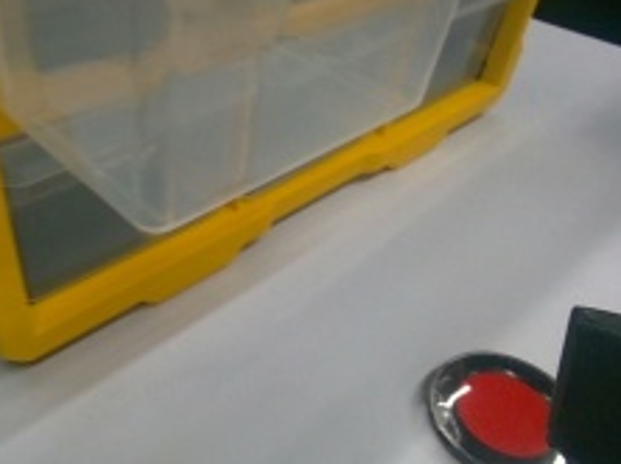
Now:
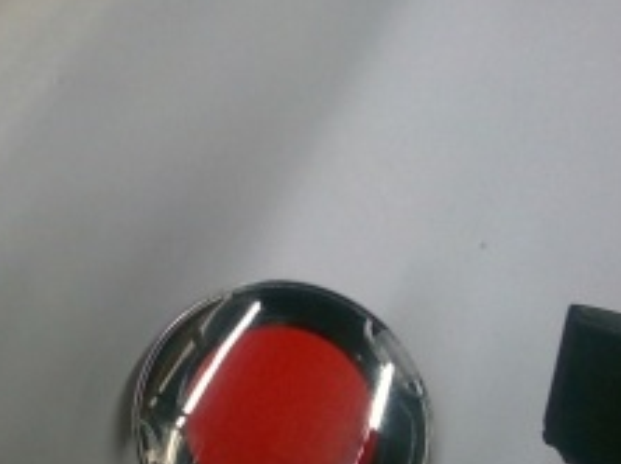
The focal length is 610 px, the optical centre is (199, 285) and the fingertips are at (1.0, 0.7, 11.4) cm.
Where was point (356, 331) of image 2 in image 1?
[547, 387]
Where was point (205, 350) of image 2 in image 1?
[469, 373]
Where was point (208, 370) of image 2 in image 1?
[470, 381]
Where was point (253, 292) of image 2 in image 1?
[494, 356]
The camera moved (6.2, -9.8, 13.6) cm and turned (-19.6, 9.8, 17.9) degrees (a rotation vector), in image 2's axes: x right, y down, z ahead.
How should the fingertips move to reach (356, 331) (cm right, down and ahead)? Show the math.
Match in image 1: (547, 387)
Lens distortion: small
Corrected for the turn = (547, 387) rotated by (19.6, -9.8, -17.9) degrees = (410, 88)
Shift in y = 88 - 331 = -243 px
Pixels from centre = 88 - 285 = -197 px
Depth = (focal length * move down - pixels from centre * move ahead) / shift = (610 * (-9.8) - (-197) * 13.6) / (-243) = (-5978 - (-2679.2)) / (-243) = -3298.8 / (-243) = 13.6 cm
Right of the camera = (x - centre x) * depth / focal length = (356 - 199) * 13.6 / 610 = 3.5 cm
Down from the camera = (y - centre y) * depth / focal length = (331 - 285) * 13.6 / 610 = 1.0 cm
Offset = (right, down, depth) - fingertips = (3.5, 1.0, 13.6) - (1.0, 0.7, 11.4) = (2.5, 0.3, 2.2) cm
Would closing now pinch that exact spot? no
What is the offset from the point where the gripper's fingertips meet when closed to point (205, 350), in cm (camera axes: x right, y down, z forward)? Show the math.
Match in image 1: (469, 373)
Lens distortion: small
Corrected for the turn = (469, 373) rotated by (19.6, -9.8, -17.9) degrees = (340, 96)
Shift in y = 96 - 350 = -254 px
Pixels from centre = 96 - 285 = -189 px
Depth = (focal length * move down - pixels from centre * move ahead) / shift = (610 * (-9.8) - (-189) * 13.6) / (-254) = (-5978 - (-2570.4)) / (-254) = -3407.6 / (-254) = 13.4 cm
Right of the camera = (x - centre x) * depth / focal length = (205 - 199) * 13.4 / 610 = 0.1 cm
Down from the camera = (y - centre y) * depth / focal length = (350 - 285) * 13.4 / 610 = 1.4 cm
Offset = (right, down, depth) - fingertips = (0.1, 1.4, 13.4) - (1.0, 0.7, 11.4) = (-0.9, 0.7, 2.0) cm
Would closing now pinch that exact spot? no
